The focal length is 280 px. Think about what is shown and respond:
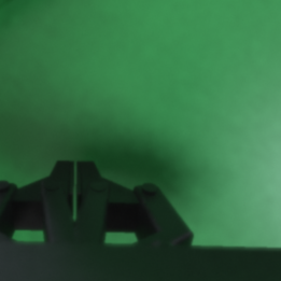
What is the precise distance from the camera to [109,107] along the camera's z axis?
106mm

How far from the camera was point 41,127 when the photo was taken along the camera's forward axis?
4.38 inches

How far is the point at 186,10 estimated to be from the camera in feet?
0.319

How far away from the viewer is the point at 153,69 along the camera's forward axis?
0.334 ft

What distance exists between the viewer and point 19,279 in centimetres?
4.0

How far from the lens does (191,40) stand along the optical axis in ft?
0.324

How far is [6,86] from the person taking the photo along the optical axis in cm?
11.0

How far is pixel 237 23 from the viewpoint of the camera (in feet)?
0.317
